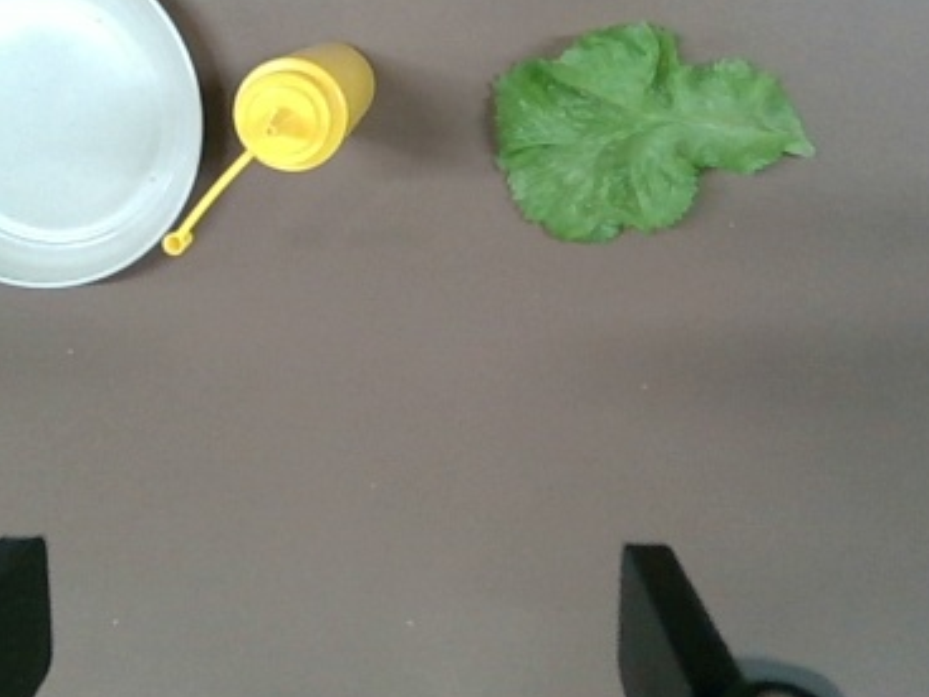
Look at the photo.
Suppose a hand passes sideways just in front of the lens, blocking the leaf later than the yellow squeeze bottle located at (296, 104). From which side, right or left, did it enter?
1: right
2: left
2

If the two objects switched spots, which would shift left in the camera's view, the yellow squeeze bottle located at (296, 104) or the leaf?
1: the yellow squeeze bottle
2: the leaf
2

